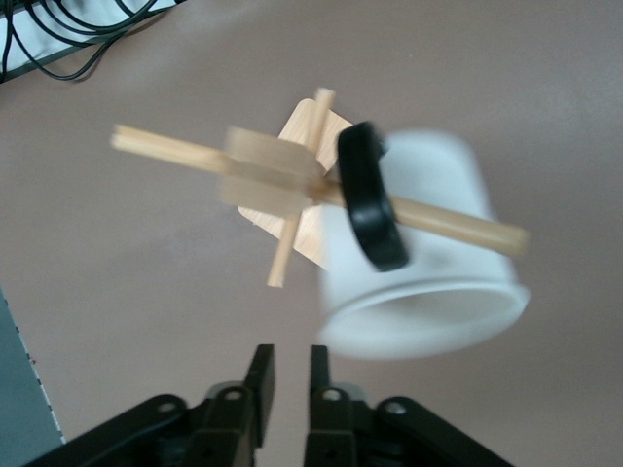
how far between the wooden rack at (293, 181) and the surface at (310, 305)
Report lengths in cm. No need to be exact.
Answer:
~36 cm
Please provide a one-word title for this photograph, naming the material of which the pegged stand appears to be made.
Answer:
Wood
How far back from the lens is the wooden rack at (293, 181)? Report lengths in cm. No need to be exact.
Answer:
~13 cm
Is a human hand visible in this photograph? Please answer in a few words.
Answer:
No, none is visible.
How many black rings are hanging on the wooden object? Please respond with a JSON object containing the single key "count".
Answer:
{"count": 1}
